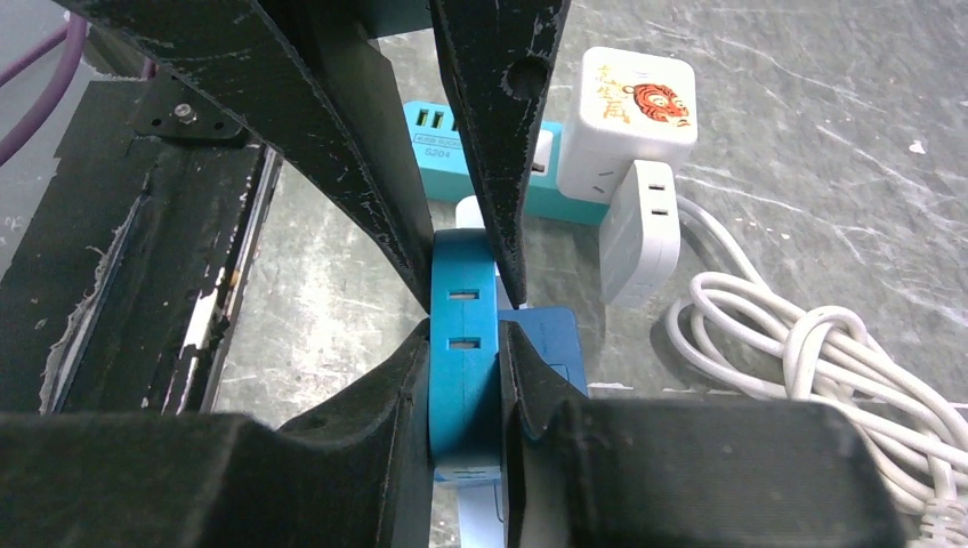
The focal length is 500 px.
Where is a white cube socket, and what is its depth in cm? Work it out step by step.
Pixel: (630, 122)
Edge pixels: (623, 177), (643, 53)
Span in the image = √((643 - 623)² + (177 - 53)²) = 126 px
Physical span ≈ 6.2 cm
Distance from the camera = focal length · physical span / span in the image = 500 · 6.2 / 126 = 24.6 cm
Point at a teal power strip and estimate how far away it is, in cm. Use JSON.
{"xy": [432, 125], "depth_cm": 29.8}
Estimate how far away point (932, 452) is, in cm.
21.2
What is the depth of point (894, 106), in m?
0.361
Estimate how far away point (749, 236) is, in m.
0.308
